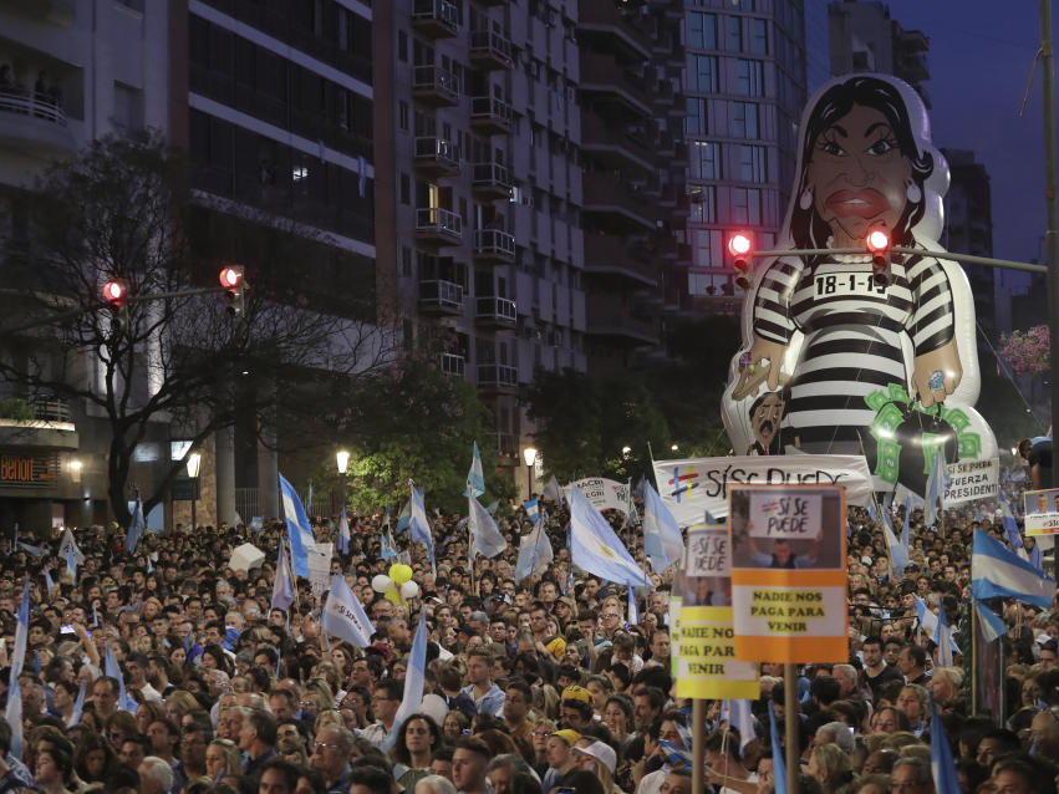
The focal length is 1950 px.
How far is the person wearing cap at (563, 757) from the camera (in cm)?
1008.6
